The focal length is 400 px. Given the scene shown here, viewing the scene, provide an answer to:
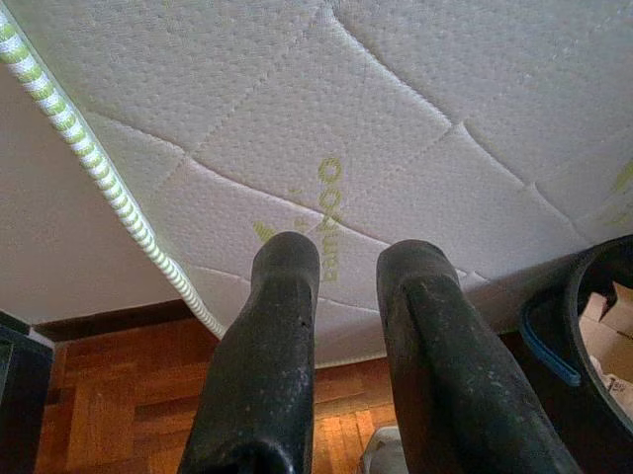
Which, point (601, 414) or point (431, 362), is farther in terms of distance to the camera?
point (601, 414)

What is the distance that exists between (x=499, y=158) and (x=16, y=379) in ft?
2.56

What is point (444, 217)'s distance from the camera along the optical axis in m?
0.31

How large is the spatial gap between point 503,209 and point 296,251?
275 mm

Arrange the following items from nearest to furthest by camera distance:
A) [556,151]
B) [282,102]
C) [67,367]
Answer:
[282,102] < [556,151] < [67,367]

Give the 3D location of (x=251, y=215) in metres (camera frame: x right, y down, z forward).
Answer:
(-0.045, -0.013, 0.262)

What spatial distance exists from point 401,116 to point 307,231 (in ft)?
0.37

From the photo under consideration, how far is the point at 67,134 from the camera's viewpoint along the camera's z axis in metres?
0.17

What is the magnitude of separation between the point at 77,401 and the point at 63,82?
686 millimetres

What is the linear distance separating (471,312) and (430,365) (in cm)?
1.4

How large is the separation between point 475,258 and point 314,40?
29.7 cm

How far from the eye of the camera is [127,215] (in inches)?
8.74

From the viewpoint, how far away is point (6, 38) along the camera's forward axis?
5.60 inches

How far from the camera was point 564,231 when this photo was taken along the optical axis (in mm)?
384

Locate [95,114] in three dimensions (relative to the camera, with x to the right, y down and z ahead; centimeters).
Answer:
(-9.9, -5.3, 17.6)

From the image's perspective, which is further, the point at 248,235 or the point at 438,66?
the point at 248,235

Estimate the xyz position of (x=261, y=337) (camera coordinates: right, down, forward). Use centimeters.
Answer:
(-0.9, 1.6, 6.2)

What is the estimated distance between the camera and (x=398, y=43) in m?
0.17

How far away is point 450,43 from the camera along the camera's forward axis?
179 millimetres

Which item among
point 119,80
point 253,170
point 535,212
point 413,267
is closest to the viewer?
point 413,267

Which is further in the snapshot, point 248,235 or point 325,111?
point 248,235

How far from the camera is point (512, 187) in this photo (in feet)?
0.96

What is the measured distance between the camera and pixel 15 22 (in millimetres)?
141
